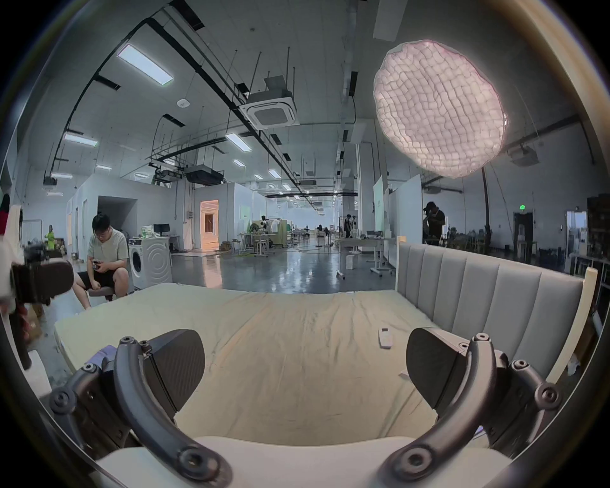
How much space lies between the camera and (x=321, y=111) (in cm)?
522.1

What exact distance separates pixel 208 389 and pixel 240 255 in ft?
19.830

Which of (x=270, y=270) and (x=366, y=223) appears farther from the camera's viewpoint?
(x=366, y=223)

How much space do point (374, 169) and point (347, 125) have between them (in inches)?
79.06

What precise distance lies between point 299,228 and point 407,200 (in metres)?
4.966

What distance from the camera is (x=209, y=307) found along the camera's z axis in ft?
3.059

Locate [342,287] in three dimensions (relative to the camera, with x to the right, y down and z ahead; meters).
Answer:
(0.585, 0.688, 2.761)

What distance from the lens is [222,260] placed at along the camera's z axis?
5277mm

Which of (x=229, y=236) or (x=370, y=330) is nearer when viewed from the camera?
(x=370, y=330)

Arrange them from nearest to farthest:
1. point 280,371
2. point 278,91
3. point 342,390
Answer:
point 342,390 → point 280,371 → point 278,91

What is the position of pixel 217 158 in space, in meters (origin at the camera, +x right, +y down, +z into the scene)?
(-3.928, -3.835, 6.876)

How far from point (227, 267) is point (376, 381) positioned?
14.793 ft

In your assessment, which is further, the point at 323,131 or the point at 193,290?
the point at 323,131

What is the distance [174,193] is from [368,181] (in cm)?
811.1

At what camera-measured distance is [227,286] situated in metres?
2.881

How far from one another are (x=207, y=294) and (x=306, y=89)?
19.289ft

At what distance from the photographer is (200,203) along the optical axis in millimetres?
7087

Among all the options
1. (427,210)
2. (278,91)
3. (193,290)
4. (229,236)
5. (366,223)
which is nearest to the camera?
(193,290)

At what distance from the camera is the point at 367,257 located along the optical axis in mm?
5476

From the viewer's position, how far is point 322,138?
6973 millimetres

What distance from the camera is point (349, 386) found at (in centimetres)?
40.4

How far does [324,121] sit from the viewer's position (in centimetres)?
582.2

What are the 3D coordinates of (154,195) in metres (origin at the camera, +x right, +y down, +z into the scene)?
(-6.407, -2.048, 5.712)
